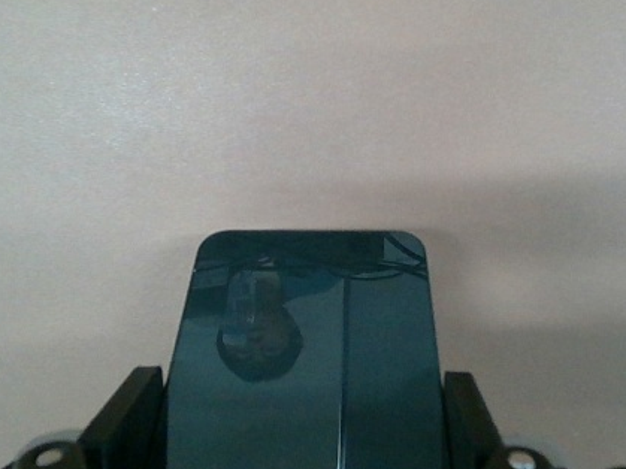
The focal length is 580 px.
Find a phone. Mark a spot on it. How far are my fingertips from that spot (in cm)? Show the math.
Where the fingertips would meet: at (307, 393), depth ≈ 16.4 cm
Phone: at (304, 396), depth ≈ 14.1 cm
Ahead = object depth - fingertip depth = 14.1 - 16.4 = -2.3 cm
Right of the fingertips ≈ 0.1 cm
Down from the fingertips ≈ -0.7 cm
Straight-line distance = √(ahead² + right² + down²) = √((-2.3)² + 0.1² + (-0.7)²) = 2.4 cm
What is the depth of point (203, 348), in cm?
15.0
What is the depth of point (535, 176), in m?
0.21
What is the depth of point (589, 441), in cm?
21.2
